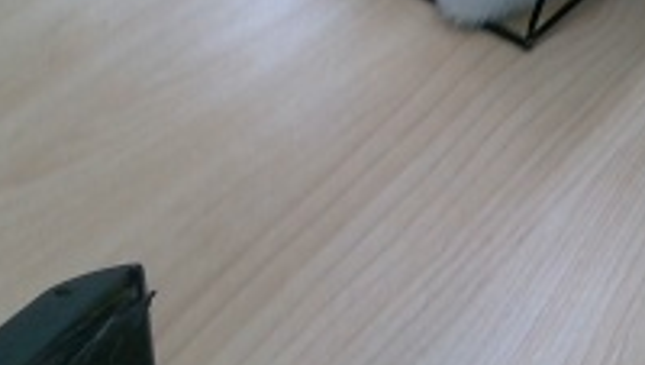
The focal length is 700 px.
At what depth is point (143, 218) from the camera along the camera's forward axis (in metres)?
0.273

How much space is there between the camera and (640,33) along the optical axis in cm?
29.4

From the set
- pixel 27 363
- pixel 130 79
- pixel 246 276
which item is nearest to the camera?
pixel 27 363

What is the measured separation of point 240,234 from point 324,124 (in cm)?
6.0

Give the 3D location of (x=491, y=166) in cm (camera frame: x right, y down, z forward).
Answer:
(6.4, -0.6, 26.2)

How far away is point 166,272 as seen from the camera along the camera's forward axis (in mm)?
255

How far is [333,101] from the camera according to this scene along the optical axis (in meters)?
0.297

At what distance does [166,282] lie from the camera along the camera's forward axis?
9.95 inches

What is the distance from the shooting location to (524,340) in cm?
21.6

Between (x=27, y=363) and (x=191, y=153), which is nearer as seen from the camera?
(x=27, y=363)

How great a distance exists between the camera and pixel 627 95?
27.4 cm

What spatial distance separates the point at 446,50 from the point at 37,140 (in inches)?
6.98

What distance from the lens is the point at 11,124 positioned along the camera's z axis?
31.8 cm

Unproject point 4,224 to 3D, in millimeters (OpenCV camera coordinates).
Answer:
(-122, 17, 282)

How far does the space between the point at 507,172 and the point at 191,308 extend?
125mm

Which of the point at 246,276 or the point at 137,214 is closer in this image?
the point at 246,276

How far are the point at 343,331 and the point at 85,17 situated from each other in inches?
8.57

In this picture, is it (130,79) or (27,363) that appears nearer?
(27,363)

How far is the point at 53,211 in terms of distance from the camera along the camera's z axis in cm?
28.2

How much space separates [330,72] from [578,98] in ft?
0.342

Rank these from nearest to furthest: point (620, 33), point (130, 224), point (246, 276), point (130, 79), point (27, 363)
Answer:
1. point (27, 363)
2. point (246, 276)
3. point (130, 224)
4. point (620, 33)
5. point (130, 79)

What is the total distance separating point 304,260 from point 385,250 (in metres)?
0.029

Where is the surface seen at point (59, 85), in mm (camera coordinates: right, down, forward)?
(-116, -42, 329)
